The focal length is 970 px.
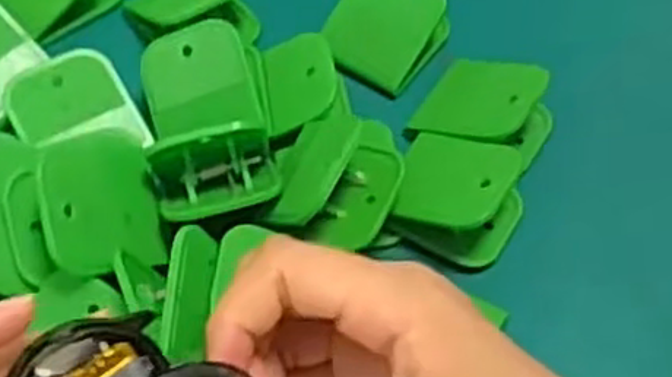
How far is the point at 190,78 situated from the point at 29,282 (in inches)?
4.23

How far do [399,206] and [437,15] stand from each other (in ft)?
0.339

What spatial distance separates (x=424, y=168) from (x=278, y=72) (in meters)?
0.078

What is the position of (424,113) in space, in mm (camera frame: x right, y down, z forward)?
(39, -33, 426)

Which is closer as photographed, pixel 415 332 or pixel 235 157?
pixel 415 332

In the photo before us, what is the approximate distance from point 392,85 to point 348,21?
0.118ft

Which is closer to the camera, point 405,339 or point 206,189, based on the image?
point 405,339

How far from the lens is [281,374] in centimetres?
29.5

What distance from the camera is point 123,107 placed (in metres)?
0.409

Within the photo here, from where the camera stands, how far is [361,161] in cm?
38.2

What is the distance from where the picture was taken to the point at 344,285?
0.262 m

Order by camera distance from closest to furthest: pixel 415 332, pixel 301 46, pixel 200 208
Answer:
1. pixel 415 332
2. pixel 200 208
3. pixel 301 46

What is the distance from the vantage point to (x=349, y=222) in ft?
1.223

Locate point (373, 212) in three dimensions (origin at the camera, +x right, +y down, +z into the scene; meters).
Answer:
(0.014, 0.009, 0.371)

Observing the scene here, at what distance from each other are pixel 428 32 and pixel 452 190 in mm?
90

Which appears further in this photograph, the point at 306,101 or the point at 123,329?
the point at 306,101

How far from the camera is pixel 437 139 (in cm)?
41.0

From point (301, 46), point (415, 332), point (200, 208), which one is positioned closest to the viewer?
point (415, 332)

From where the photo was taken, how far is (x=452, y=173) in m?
0.391

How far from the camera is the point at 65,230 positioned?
0.350m

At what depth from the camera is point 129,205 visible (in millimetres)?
373

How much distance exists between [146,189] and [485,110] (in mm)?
145

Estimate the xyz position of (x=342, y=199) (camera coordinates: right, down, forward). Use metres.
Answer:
(0.003, 0.004, 0.379)
